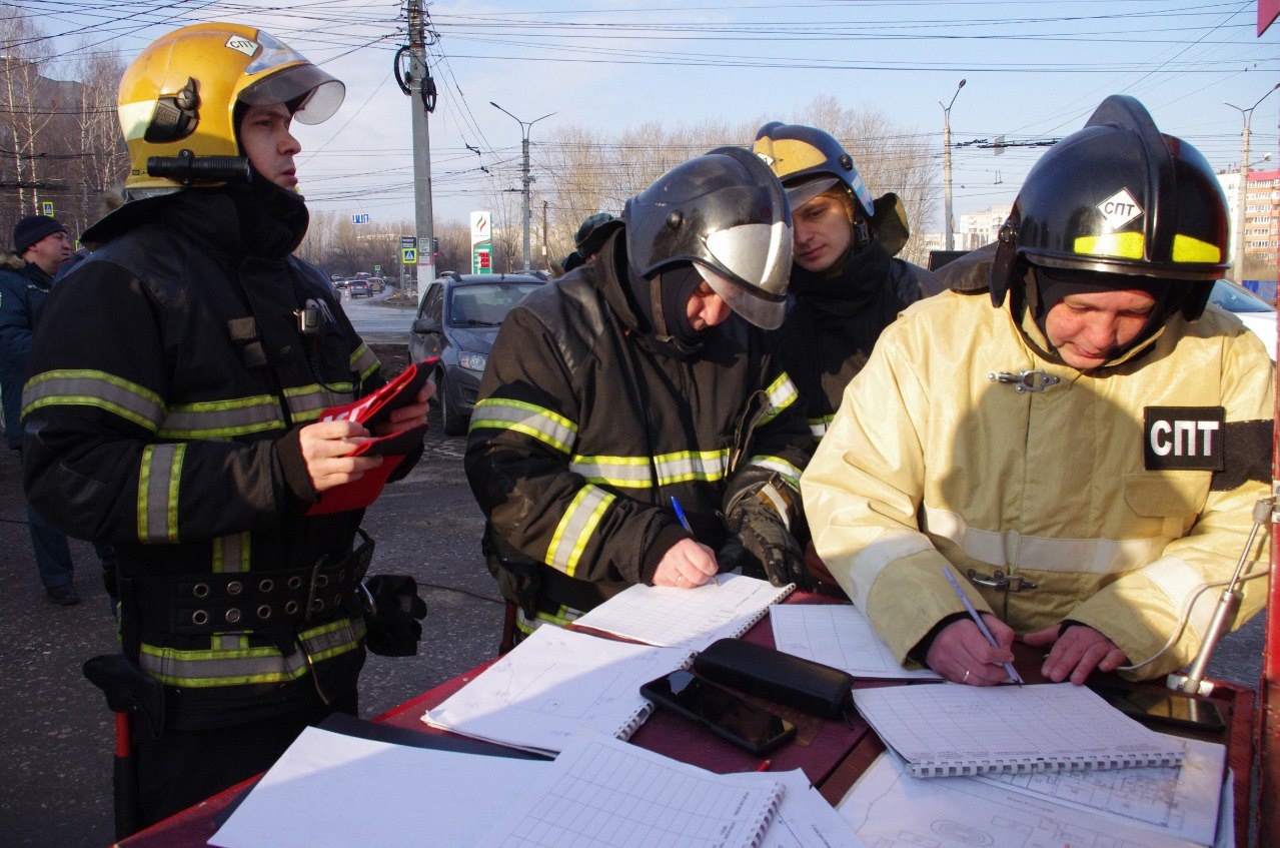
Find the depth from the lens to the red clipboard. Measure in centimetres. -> It's about 131 cm away.
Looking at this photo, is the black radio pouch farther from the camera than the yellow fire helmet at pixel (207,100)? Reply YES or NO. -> NO
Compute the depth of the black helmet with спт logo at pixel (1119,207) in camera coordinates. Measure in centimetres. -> Roughly 126 cm.
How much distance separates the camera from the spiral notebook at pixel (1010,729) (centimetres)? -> I'd say 112 cm.
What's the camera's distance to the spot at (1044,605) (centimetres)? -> Approximately 136 cm.
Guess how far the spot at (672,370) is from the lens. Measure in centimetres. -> 164 cm, roughly.
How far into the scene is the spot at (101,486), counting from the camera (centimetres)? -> Close to 126 cm.
